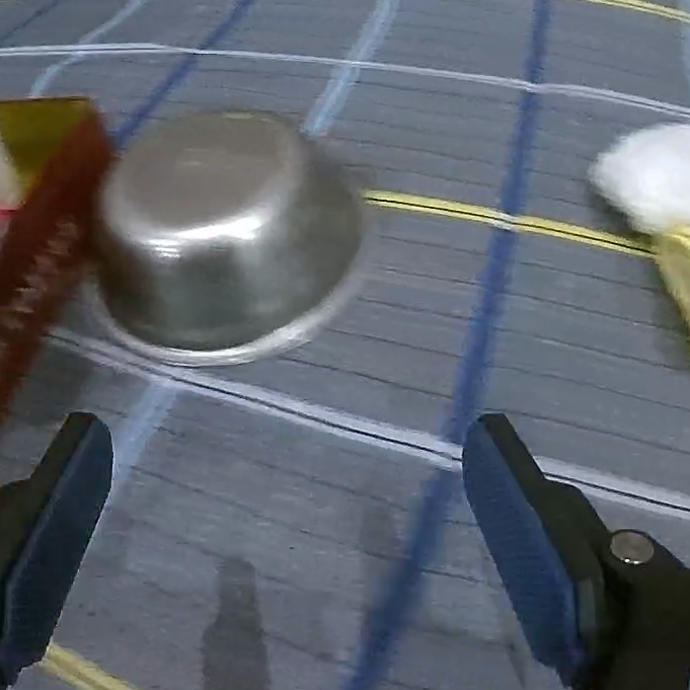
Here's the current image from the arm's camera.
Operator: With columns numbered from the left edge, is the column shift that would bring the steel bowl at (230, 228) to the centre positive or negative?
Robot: positive
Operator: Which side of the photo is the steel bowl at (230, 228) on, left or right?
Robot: left
